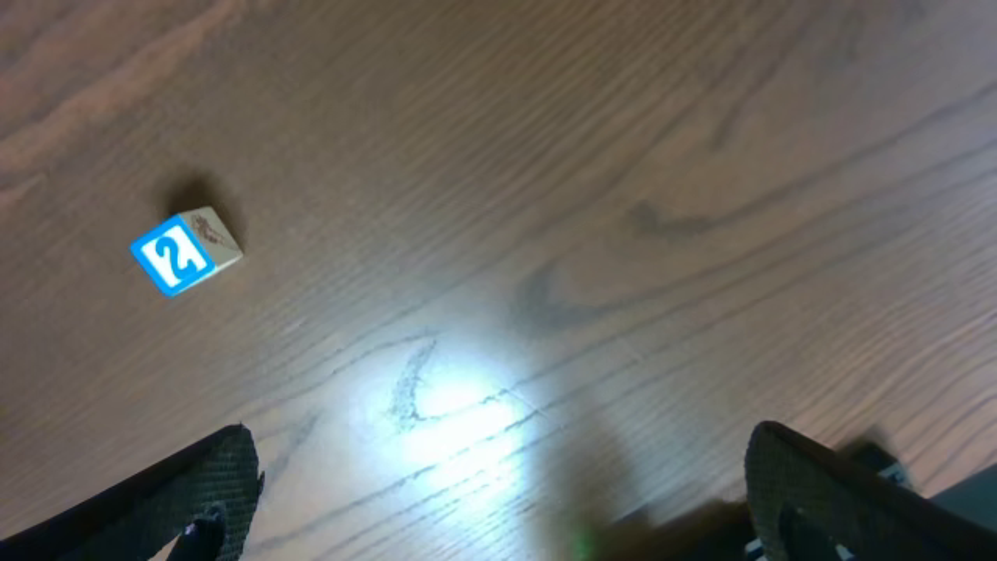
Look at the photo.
Q1. How far past the fingertips, in the pointing direction, is the block? Give it in mm. Just the number.
A1. 143

Q2. What's the horizontal offset of the block from the tool tip in this view? Give it in mm. Just the number. Use signs: + is right.
A2. -144

